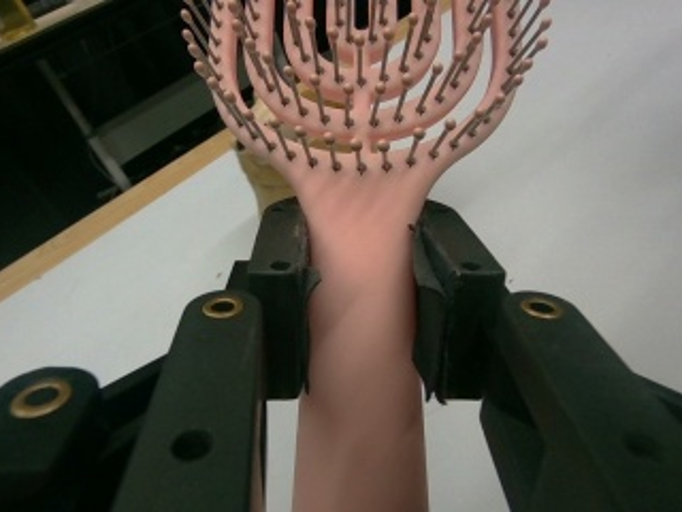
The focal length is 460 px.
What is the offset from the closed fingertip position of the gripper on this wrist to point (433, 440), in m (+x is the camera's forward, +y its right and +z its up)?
(0.070, 0.030, -0.066)

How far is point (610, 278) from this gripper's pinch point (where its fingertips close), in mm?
155

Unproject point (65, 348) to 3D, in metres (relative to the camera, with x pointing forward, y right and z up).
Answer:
(0.285, -0.175, -0.059)

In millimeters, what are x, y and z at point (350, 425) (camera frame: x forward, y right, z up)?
(90, 2, -33)

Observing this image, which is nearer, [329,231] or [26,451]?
[26,451]

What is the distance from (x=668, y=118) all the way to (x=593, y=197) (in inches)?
3.42

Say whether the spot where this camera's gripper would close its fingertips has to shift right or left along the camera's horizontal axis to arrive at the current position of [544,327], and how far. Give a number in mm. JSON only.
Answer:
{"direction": "right", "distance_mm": 24}

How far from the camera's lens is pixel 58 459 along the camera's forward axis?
5.0 cm

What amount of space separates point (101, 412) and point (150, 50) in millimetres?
1771

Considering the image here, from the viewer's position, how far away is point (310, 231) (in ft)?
0.327

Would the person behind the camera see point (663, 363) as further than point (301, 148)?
Yes

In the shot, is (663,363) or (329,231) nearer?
(329,231)

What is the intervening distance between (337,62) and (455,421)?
14.7 centimetres

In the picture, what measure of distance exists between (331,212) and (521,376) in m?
0.049

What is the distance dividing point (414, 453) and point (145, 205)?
40.3 cm

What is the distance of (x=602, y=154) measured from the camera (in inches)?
10.97

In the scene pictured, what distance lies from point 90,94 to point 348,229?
1646mm

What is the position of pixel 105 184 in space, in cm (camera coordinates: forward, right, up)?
(153.7, -80.3, 24.4)

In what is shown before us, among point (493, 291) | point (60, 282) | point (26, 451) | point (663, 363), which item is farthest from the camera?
point (60, 282)

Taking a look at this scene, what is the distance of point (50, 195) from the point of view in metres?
1.411

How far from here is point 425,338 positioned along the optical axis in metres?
0.086

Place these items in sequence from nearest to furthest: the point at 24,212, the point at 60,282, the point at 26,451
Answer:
the point at 26,451
the point at 60,282
the point at 24,212

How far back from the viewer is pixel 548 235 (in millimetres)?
244

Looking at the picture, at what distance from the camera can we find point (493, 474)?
168 mm

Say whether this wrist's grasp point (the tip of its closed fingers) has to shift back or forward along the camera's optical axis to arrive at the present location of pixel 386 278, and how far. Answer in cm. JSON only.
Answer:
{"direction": "back", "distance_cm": 1.9}

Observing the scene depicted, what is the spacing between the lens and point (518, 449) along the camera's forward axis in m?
0.071

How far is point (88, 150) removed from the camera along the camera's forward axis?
1463mm
